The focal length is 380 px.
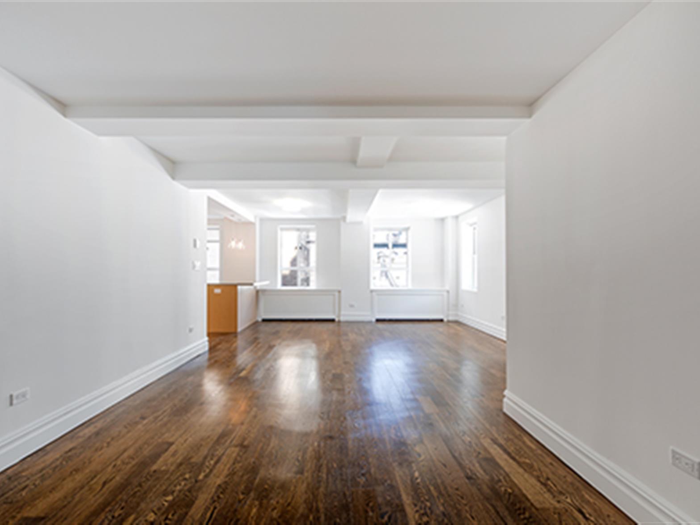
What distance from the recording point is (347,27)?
5.91 ft

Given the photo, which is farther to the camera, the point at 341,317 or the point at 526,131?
the point at 341,317

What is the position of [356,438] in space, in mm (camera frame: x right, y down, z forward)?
(42, 1187, 2531)

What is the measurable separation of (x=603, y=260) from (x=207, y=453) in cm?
254

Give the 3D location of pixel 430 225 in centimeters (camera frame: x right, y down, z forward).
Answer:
(201, -93, 931)

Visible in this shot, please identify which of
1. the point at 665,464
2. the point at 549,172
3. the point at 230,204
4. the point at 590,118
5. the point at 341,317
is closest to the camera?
the point at 665,464

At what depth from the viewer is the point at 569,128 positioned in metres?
2.25

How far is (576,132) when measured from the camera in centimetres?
218

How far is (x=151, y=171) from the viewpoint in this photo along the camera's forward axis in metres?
3.94

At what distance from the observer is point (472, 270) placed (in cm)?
820

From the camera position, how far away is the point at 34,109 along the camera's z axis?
2.41 metres

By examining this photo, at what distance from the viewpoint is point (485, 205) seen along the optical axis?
712 centimetres

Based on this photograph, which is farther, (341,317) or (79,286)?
(341,317)

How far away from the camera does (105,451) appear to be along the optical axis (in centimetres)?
237

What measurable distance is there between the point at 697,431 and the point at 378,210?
680 centimetres

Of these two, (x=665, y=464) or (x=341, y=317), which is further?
(x=341, y=317)

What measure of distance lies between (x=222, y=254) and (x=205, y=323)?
4.10 m

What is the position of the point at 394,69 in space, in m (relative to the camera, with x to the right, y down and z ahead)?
(0.26, -1.11, 2.16)

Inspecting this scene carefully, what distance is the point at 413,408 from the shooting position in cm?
310

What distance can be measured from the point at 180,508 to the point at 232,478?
12.2 inches

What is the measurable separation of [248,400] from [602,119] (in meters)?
3.26

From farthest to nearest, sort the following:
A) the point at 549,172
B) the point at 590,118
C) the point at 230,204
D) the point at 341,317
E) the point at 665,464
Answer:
the point at 341,317, the point at 230,204, the point at 549,172, the point at 590,118, the point at 665,464

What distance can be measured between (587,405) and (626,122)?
1.47 metres
